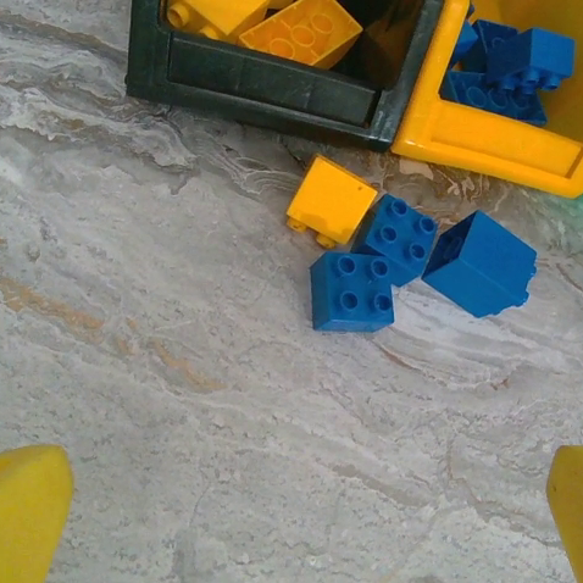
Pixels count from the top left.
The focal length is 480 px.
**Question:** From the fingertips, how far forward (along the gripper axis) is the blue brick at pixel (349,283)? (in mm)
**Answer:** 122

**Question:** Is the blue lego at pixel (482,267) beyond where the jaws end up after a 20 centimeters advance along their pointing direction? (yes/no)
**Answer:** No.

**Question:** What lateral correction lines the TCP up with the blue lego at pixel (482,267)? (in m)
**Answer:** 0.08 right

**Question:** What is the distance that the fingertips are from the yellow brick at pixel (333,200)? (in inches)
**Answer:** 6

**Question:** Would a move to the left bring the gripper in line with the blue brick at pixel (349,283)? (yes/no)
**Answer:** No.

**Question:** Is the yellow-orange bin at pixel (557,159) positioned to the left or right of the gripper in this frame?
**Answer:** right

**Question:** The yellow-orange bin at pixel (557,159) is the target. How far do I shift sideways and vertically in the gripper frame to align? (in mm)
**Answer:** 132 right, 28 up

